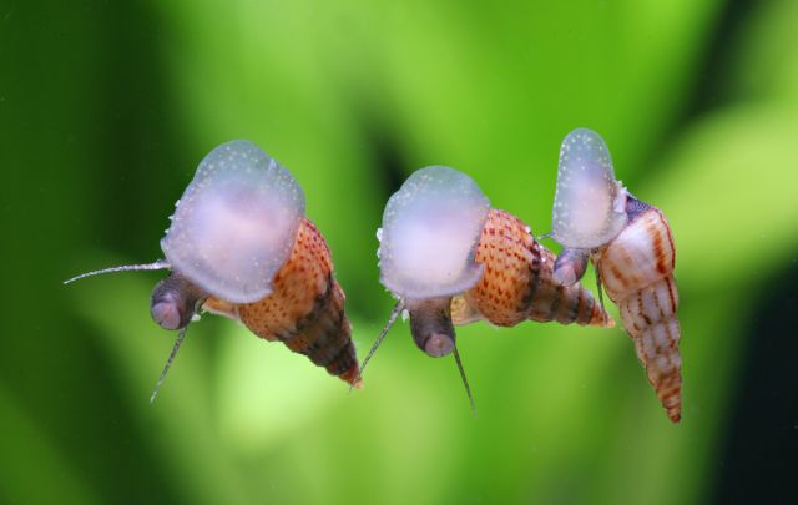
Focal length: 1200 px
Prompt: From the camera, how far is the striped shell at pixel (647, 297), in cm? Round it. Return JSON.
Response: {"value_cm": 10}

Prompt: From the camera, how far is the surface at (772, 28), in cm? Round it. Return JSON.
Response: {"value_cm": 12}

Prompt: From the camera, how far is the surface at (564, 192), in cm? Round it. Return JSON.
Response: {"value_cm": 10}

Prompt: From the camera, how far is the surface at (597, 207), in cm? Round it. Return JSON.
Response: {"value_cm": 10}

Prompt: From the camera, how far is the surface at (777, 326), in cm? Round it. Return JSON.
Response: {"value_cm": 13}

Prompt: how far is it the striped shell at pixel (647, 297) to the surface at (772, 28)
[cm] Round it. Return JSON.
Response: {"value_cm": 4}

